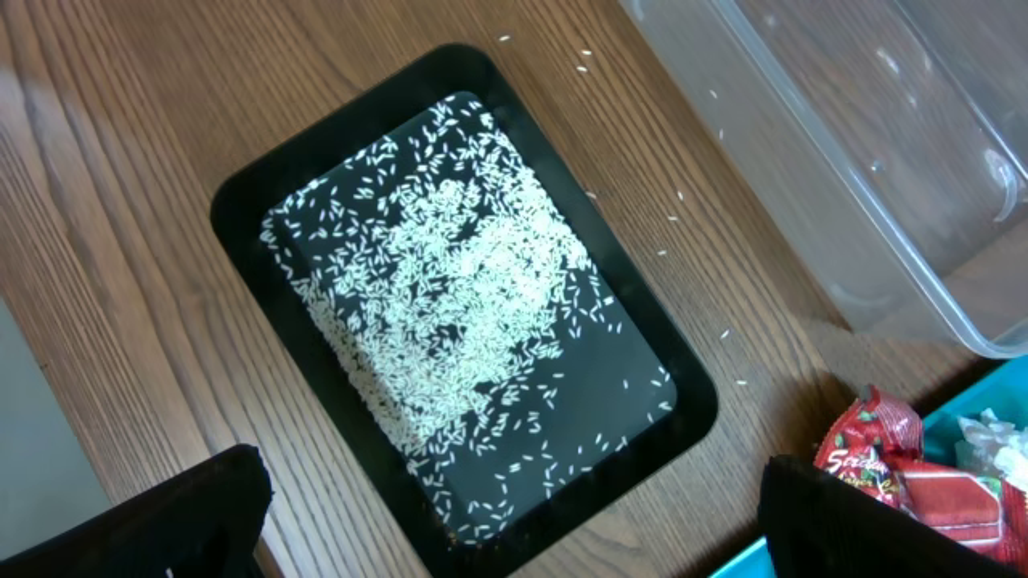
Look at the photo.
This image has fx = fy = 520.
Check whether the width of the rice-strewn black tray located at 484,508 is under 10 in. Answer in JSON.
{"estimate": true}
